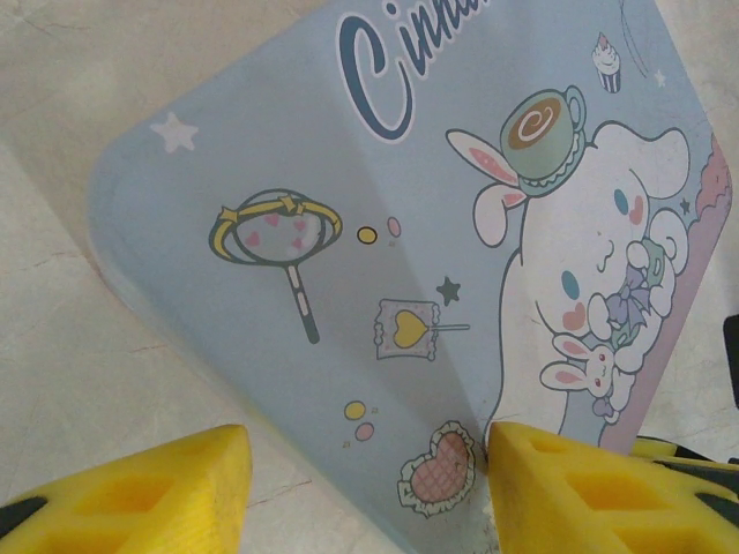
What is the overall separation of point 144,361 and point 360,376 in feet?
0.229

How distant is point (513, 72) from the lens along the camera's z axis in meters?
0.110

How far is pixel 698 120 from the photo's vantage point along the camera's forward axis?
5.79 inches

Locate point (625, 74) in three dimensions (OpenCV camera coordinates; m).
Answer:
(0.077, -0.060, 0.132)

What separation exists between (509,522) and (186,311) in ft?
0.224

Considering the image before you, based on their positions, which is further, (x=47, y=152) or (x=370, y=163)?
(x=47, y=152)

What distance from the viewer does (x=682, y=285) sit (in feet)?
0.450

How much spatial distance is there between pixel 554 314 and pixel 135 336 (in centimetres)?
11.0

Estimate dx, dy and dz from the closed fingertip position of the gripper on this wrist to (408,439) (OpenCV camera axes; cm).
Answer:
(0.8, -0.2, 0.0)

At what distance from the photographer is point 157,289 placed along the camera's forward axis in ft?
0.252

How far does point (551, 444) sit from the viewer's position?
0.260 ft

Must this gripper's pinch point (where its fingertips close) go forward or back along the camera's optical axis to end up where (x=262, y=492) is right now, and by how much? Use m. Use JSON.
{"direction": "forward", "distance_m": 0.046}

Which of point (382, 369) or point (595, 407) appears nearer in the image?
point (382, 369)

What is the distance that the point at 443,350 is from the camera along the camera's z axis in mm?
96

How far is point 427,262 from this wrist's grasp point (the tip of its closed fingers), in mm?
41

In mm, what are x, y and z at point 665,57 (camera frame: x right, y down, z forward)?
(96, -70, 142)

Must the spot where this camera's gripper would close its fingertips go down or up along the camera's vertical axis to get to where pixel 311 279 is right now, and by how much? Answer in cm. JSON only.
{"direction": "up", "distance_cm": 3.5}

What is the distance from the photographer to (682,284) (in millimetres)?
137

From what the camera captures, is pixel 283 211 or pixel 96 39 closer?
pixel 283 211

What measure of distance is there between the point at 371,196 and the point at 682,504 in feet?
0.230

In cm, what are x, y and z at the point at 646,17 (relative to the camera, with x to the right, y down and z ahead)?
(8.7, -8.0, 13.7)

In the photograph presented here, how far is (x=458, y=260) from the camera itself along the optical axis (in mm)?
99

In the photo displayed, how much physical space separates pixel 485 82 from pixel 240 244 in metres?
0.069

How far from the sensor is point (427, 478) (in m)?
0.094

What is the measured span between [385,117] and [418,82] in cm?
1.2
